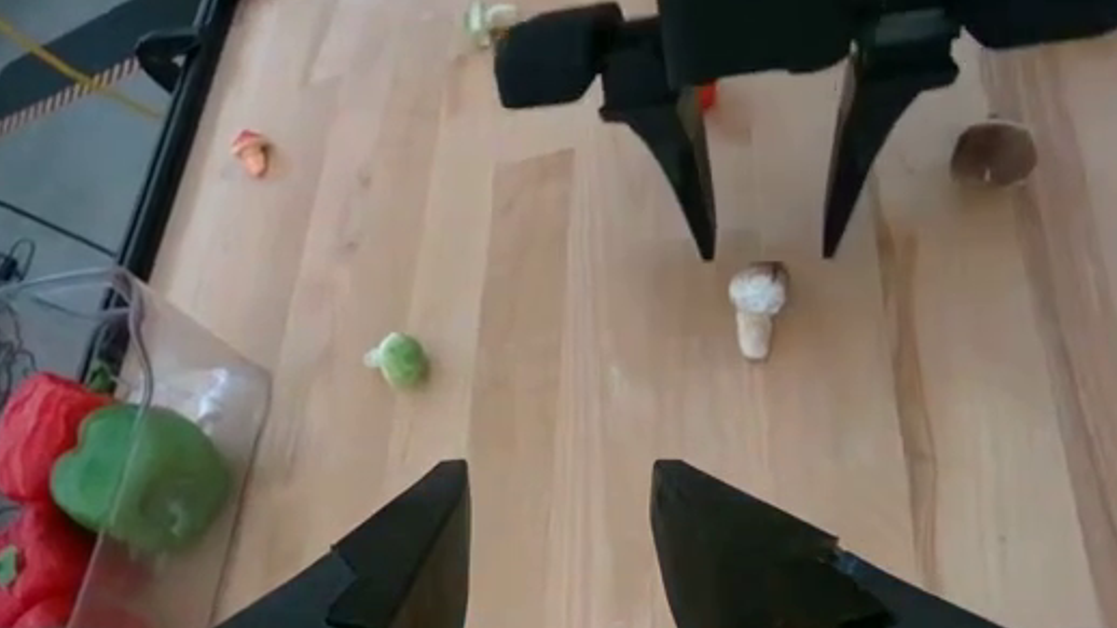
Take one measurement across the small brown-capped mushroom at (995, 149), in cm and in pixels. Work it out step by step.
Real size ≈ 2.4 cm
Edge pixels: (989, 186), (1000, 120)
Size in the image = sqrt((1000 - 989)^2 + (186 - 120)^2) = 67 px
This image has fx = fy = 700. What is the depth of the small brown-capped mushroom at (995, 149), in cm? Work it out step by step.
Distance = focal length * real size / size in the image = 700 * 2.4 / 67 = 25.1 cm
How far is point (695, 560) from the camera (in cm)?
9.0
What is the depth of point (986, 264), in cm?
26.7
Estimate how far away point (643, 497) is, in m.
0.296
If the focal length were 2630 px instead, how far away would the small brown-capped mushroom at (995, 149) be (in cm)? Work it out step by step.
Distance = focal length * real size / size in the image = 2630 * 2.4 / 67 = 94.2 cm
